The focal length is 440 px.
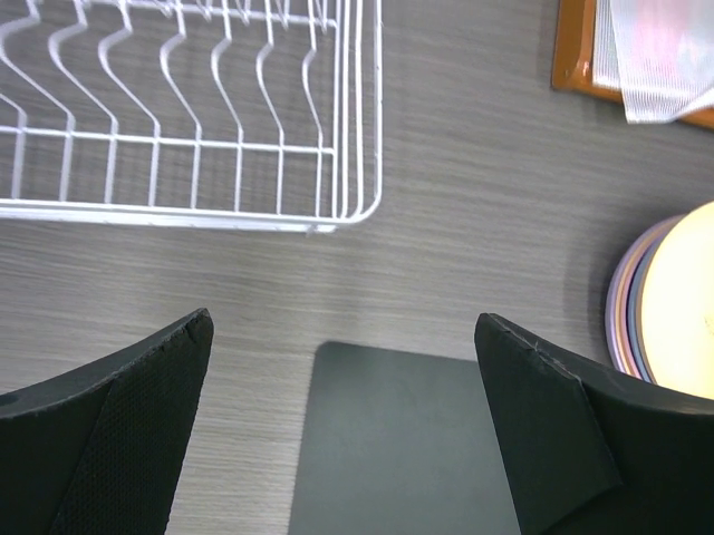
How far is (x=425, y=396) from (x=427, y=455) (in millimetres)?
45

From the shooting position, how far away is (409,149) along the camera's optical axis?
37.1 cm

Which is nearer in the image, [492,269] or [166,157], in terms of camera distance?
[166,157]

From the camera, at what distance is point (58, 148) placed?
32.6 centimetres

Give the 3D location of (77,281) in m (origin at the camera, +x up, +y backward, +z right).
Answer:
(-0.008, -0.315, -0.204)

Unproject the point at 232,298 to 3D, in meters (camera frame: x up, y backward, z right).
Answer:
(-0.021, -0.331, -0.095)

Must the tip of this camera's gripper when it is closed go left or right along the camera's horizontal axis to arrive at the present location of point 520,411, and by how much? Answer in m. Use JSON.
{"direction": "right", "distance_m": 0.045}

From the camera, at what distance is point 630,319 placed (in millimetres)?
339

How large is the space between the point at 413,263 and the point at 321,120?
140 millimetres

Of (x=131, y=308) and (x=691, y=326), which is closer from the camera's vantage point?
(x=131, y=308)

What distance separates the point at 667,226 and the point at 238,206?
345 millimetres

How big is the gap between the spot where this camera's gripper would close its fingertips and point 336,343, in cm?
19.4

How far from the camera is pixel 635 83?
0.373 meters

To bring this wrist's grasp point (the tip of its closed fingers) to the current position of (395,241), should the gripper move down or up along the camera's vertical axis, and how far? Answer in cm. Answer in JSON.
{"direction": "up", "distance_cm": 4.2}

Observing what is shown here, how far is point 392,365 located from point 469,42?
0.295 metres

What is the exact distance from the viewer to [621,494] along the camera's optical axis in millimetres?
73

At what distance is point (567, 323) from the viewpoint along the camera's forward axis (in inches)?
14.65

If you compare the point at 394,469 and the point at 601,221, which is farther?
the point at 601,221

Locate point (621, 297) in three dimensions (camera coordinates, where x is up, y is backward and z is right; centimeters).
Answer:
(-2.2, -34.8, 21.2)

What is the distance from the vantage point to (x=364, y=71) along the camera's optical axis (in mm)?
376

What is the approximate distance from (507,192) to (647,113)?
0.137 m

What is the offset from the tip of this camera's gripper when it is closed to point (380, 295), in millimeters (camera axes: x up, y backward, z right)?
(-2, -200, 22)

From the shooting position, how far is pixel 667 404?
0.071 m

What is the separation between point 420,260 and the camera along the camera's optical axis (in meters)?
0.359

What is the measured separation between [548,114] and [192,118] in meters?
0.310
